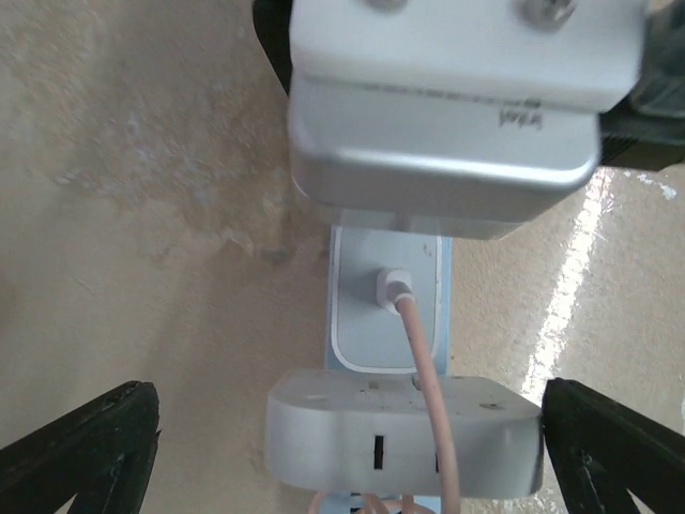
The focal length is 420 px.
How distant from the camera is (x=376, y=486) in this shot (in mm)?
83

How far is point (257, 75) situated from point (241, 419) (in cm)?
14.6

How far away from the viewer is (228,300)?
17.4 cm

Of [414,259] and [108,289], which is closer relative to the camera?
[414,259]

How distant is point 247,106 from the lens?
18.1 centimetres

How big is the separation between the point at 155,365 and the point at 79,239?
6.2 cm

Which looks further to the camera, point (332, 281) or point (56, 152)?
point (56, 152)

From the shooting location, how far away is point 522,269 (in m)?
0.180

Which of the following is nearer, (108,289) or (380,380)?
(380,380)

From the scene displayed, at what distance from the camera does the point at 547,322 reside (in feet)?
0.586

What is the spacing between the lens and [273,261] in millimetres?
176

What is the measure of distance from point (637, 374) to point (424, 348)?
152 millimetres

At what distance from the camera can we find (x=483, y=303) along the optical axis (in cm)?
17.8

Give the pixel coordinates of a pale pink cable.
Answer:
(430, 387)

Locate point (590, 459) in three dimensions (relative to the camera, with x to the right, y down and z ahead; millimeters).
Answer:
(48, 39, 80)

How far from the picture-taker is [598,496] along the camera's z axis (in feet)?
0.256

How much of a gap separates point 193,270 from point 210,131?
0.197ft

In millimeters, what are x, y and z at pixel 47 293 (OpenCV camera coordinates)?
(-122, 15, 171)
